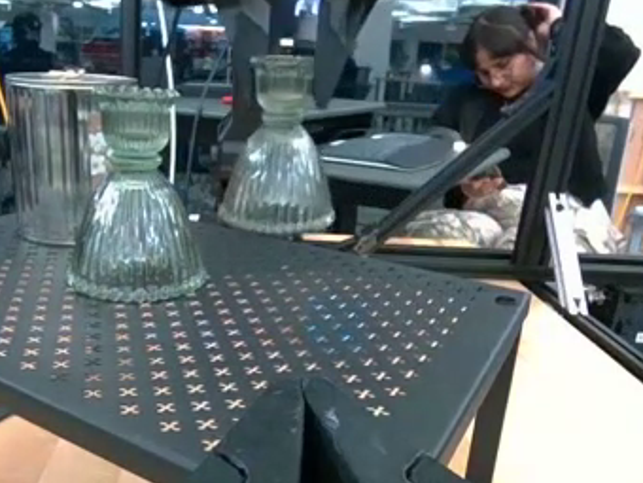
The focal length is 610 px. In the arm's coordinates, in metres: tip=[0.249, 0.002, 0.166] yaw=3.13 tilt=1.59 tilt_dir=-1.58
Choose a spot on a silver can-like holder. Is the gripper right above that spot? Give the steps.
Silver can-like holder: pixel (59, 148)
Going straight down, the gripper lands: below the picture
Error right in the picture ≈ -0.112 m
Error up in the picture ≈ 0.252 m
Picture right, in the arm's axes = (cos(yaw), sin(yaw)) = (cos(3.13), sin(3.13)) = (-1.000, 0.012)
Picture up, in the arm's axes = (-sin(yaw), cos(yaw)) = (-0.012, -1.000)
Move = error right × picture right + error up × picture up = -0.112 × (-1.000, 0.012) + 0.252 × (-0.012, -1.000) = (0.109, -0.253) m
Target = tip + move = (0.249, 0.002) + (0.109, -0.253) = (0.358, -0.251) m
Length of the move = √(0.109² + (-0.253)²) = 0.275 m
Lined up (within 0.02 m)? 0.275 ≥ 0.02, so no
